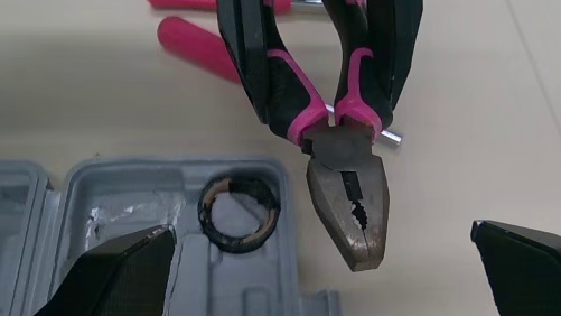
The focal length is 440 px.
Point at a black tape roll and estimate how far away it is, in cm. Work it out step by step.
Location: (253, 187)
Opposite edges: (198, 214), (278, 214)
Size in pixels = 278 − 198 = 80 px
True size ≈ 4.3 cm
Depth = focal length × true size / size in pixels = 440 × 4.3 / 80 = 23.6 cm
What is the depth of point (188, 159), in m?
0.249
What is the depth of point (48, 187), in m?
0.241
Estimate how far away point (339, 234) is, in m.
0.146
